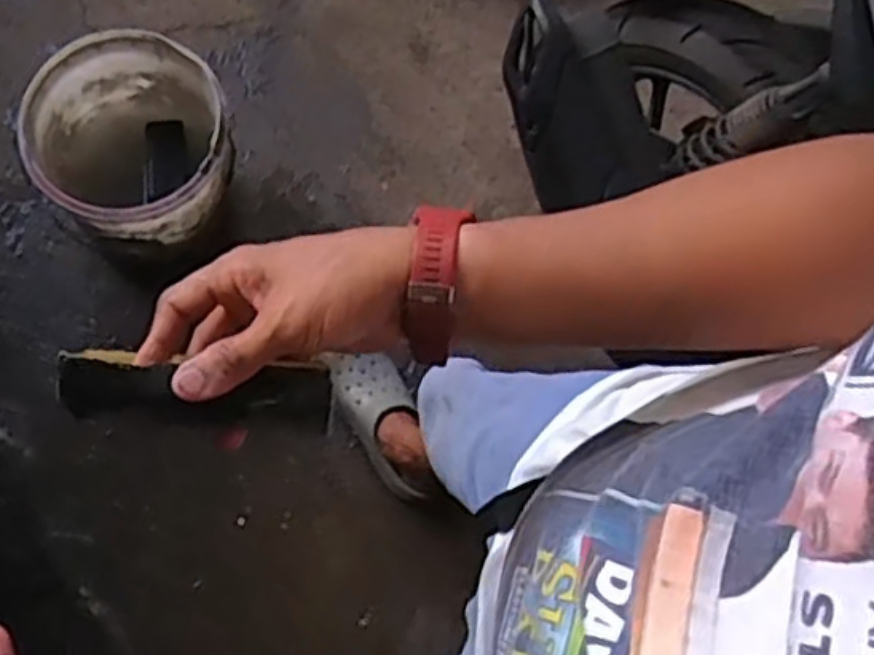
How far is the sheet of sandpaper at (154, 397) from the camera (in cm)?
47.6
